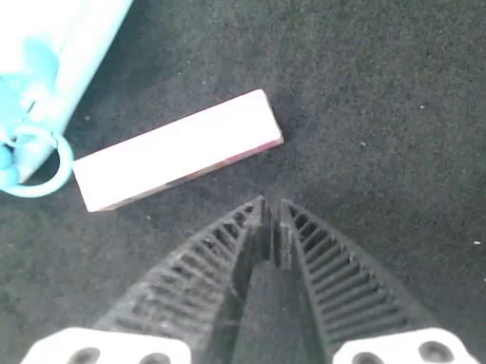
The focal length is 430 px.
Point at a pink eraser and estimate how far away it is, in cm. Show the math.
Location: (176, 162)
Edge pixels: (80, 189), (273, 114)
Apparent size = √((273 - 80)² + (189 - 114)²) = 207 px
True size ≈ 7.7 cm
Depth = focal length · true size / apparent size = 430 · 7.7 / 207 = 16.0 cm
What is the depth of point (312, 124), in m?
0.17
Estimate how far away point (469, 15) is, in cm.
17.1
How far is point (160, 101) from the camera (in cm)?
17.5
